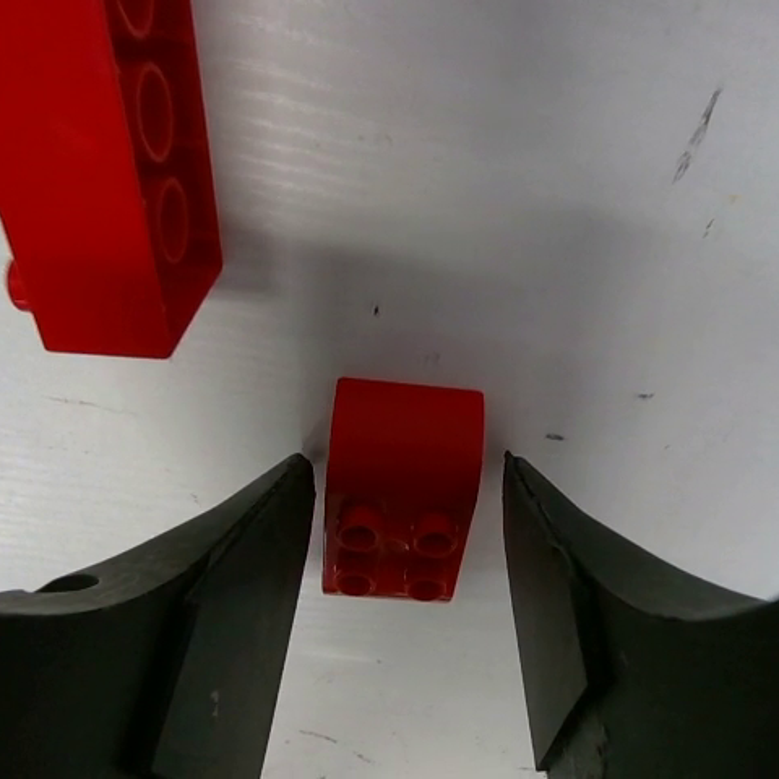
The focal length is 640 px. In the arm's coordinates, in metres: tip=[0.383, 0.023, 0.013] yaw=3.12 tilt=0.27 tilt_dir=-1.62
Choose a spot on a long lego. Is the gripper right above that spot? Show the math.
Long lego: pixel (78, 163)
Spot straight below the gripper: (406, 469)
Gap right in the image ≈ -0.040 m
Gap up in the image ≈ 0.078 m
Image right, in the arm's axes = (cos(yaw), sin(yaw)) = (cos(3.12), sin(3.12)) = (-1.000, 0.022)
Image up, in the arm's axes = (-sin(yaw), cos(yaw)) = (-0.022, -1.000)
Move = gap right × image right + gap up × image up = -0.040 × (-1.000, 0.022) + 0.078 × (-0.022, -1.000) = (0.038, -0.079) m
Target = tip + move = (0.383, 0.023) + (0.038, -0.079) = (0.421, -0.056) m
Length of the move = √(0.038² + (-0.079)²) = 0.088 m
Lined up (within 0.02 m)? 0.088 ≥ 0.02, so no
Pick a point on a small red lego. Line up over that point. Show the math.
Small red lego: pixel (403, 471)
Spot straight below the gripper: (406, 469)
Gap right in the image ≈ 0.000 m
Gap up in the image ≈ 0.013 m
Image right, in the arm's axes = (cos(yaw), sin(yaw)) = (cos(3.12), sin(3.12)) = (-1.000, 0.022)
Image up, in the arm's axes = (-sin(yaw), cos(yaw)) = (-0.022, -1.000)
Move = gap right × image right + gap up × image up = 0.000 × (-1.000, 0.022) + 0.013 × (-0.022, -1.000) = (0.000, -0.013) m
Target = tip + move = (0.383, 0.023) + (0.000, -0.013) = (0.383, 0.010) m
Length of the move = √(0.000² + (-0.013)²) = 0.013 m
Already lined up (within 0.02 m)? 0.013 < 0.02, so yes
